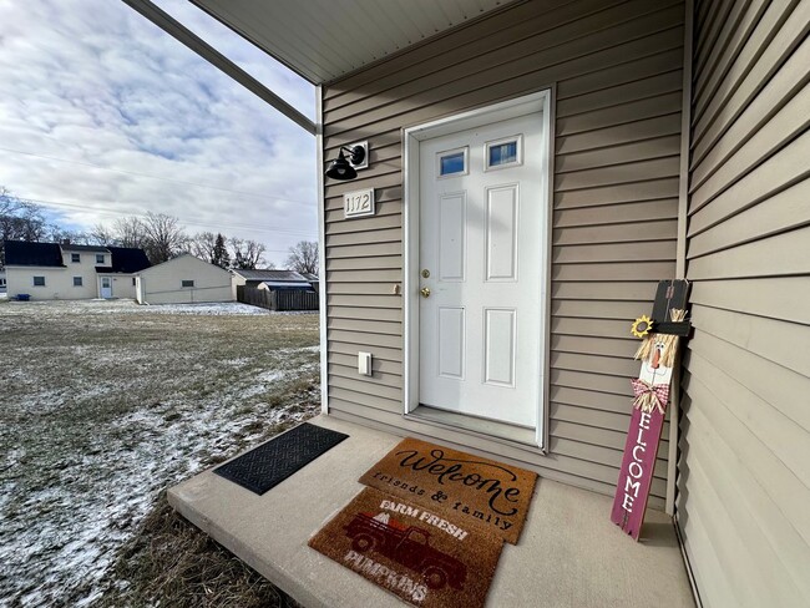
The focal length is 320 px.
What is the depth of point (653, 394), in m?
1.377
